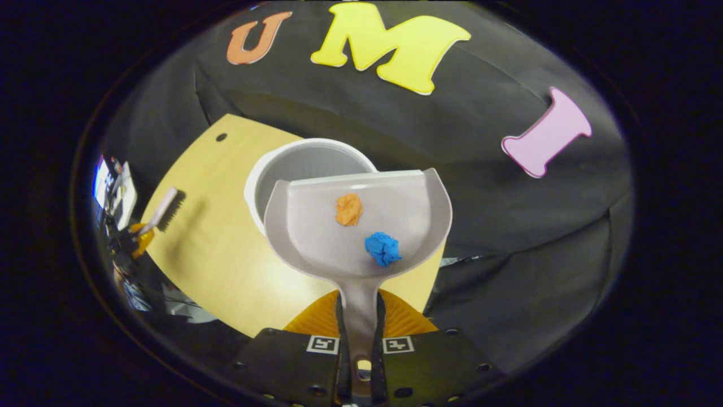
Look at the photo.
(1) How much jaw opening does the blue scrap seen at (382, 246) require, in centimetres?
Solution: around 2.8 cm
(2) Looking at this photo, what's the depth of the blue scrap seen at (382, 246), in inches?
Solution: around 6.7 in
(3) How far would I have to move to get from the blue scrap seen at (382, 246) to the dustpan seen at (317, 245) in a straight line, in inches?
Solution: around 2.5 in
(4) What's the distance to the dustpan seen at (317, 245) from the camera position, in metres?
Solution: around 0.183 m
